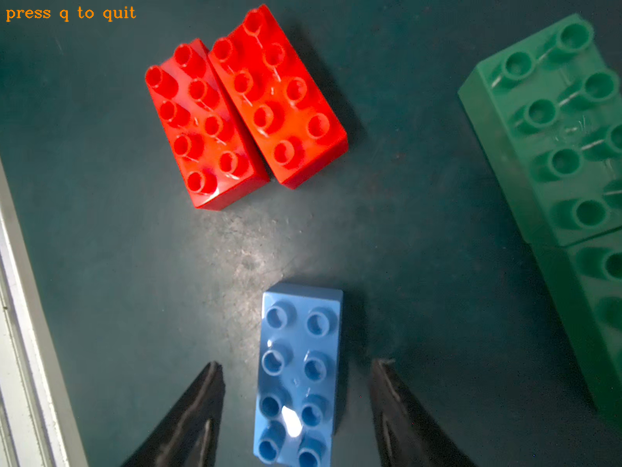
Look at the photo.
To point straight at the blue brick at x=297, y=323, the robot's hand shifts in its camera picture up.
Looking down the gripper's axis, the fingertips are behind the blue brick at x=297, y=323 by 0.013 metres.
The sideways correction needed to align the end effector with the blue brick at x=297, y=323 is 0.004 metres to the right.
